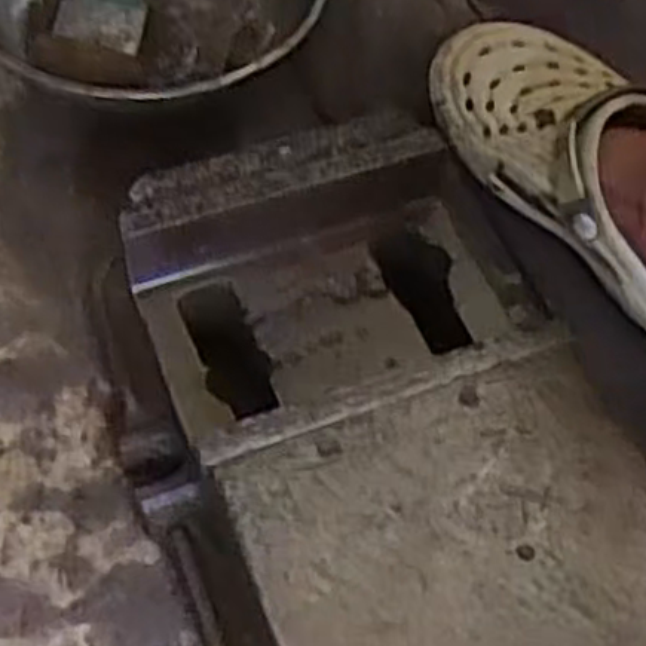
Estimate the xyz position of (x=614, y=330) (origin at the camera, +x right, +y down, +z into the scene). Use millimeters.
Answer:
(175, 4, 662)

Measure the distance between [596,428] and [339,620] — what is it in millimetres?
148

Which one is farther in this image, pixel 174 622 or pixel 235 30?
pixel 235 30

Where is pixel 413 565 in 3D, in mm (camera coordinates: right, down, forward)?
(37, 98, 451)

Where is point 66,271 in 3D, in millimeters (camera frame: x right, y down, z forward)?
(-158, -32, 675)

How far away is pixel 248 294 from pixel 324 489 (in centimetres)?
14.8

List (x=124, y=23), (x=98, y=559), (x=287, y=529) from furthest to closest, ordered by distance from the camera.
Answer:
(x=124, y=23) → (x=98, y=559) → (x=287, y=529)

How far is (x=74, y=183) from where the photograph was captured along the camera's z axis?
2.450 ft

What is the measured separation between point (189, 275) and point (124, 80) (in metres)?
0.25

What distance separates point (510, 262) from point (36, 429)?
301 mm

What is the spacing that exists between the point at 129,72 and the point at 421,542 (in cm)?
45.2

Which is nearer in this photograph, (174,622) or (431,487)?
(431,487)

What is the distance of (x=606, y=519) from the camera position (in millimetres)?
469

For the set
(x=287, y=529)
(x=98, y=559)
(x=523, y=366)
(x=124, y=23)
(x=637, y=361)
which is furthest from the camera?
(x=124, y=23)

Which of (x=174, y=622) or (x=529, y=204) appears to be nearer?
(x=174, y=622)

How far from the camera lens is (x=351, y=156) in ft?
1.91

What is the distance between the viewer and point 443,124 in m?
0.71

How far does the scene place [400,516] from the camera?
1.522 ft

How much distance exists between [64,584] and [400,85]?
1.378ft

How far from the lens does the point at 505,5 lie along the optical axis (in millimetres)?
853

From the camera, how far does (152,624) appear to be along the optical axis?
559 mm

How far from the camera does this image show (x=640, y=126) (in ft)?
2.11

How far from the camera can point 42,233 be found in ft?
2.29
